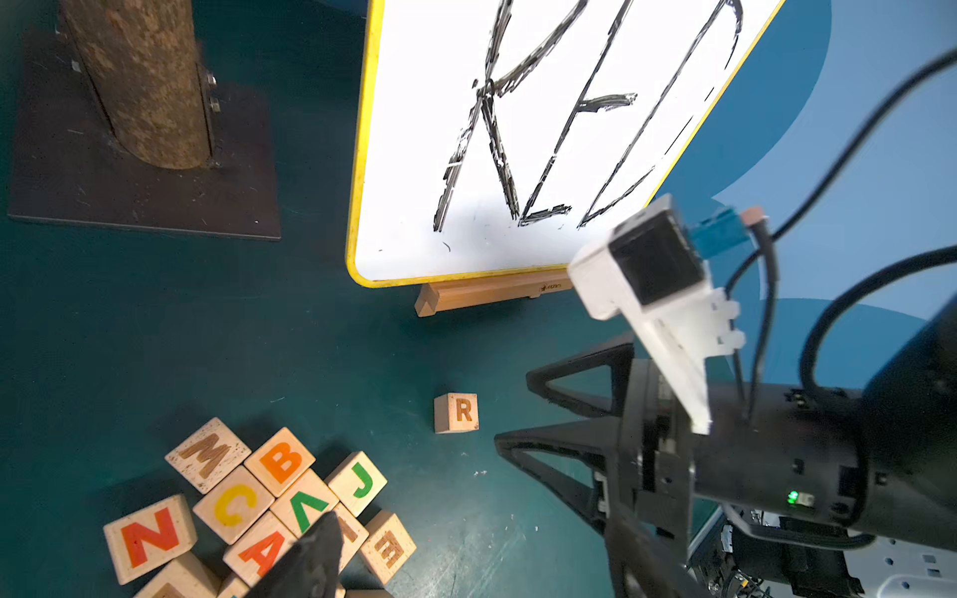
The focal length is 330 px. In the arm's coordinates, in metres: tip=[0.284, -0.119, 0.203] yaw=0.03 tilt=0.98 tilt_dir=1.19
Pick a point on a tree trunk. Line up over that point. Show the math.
Tree trunk: pixel (134, 36)
Going straight down, the gripper lands at: (345, 492)
Error right in the image ≈ -0.148 m
Error up in the image ≈ 0.203 m
Image right, in the arm's axes = (cos(yaw), sin(yaw)) = (cos(0.03), sin(0.03)) = (1.000, 0.030)
Image up, in the arm's axes = (-sin(yaw), cos(yaw)) = (-0.030, 1.000)
Move = error right × image right + error up × image up = -0.148 × (1.000, 0.030) + 0.203 × (-0.030, 1.000) = (-0.154, 0.199) m
Target = tip + move = (0.284, -0.119) + (-0.154, 0.199) = (0.130, 0.080) m
Length of the move = √((-0.154)² + 0.199²) = 0.252 m
Lined up already (within 0.02 m)? 0.252 ≥ 0.02, so no
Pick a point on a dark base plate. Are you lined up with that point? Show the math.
Dark base plate: pixel (81, 181)
Going straight down, the gripper lands at: (345, 492)
Error right in the image ≈ -0.187 m
Error up in the image ≈ 0.176 m
Image right, in the arm's axes = (cos(yaw), sin(yaw)) = (cos(0.03), sin(0.03)) = (1.000, 0.030)
Image up, in the arm's axes = (-sin(yaw), cos(yaw)) = (-0.030, 1.000)
Move = error right × image right + error up × image up = -0.187 × (1.000, 0.030) + 0.176 × (-0.030, 1.000) = (-0.192, 0.170) m
Target = tip + move = (0.284, -0.119) + (-0.192, 0.170) = (0.092, 0.051) m
Length of the move = √((-0.192)² + 0.170²) = 0.256 m
Lined up (within 0.02 m)? 0.256 ≥ 0.02, so no
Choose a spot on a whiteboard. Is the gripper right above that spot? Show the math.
Whiteboard: pixel (533, 108)
Going straight down, the gripper lands at: (345, 492)
Error right in the image ≈ 0.059 m
Error up in the image ≈ 0.220 m
Image right, in the arm's axes = (cos(yaw), sin(yaw)) = (cos(0.03), sin(0.03)) = (1.000, 0.030)
Image up, in the arm's axes = (-sin(yaw), cos(yaw)) = (-0.030, 1.000)
Move = error right × image right + error up × image up = 0.059 × (1.000, 0.030) + 0.220 × (-0.030, 1.000) = (0.052, 0.222) m
Target = tip + move = (0.284, -0.119) + (0.052, 0.222) = (0.336, 0.103) m
Length of the move = √(0.052² + 0.222²) = 0.228 m
Lined up (within 0.02 m)? 0.228 ≥ 0.02, so no
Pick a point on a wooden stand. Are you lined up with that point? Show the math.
Wooden stand: pixel (456, 293)
Going straight down, the gripper lands at: (345, 492)
Error right in the image ≈ 0.064 m
Error up in the image ≈ 0.142 m
Image right, in the arm's axes = (cos(yaw), sin(yaw)) = (cos(0.03), sin(0.03)) = (1.000, 0.030)
Image up, in the arm's axes = (-sin(yaw), cos(yaw)) = (-0.030, 1.000)
Move = error right × image right + error up × image up = 0.064 × (1.000, 0.030) + 0.142 × (-0.030, 1.000) = (0.060, 0.144) m
Target = tip + move = (0.284, -0.119) + (0.060, 0.144) = (0.344, 0.025) m
Length of the move = √(0.060² + 0.144²) = 0.156 m
Lined up (within 0.02 m)? 0.156 ≥ 0.02, so no
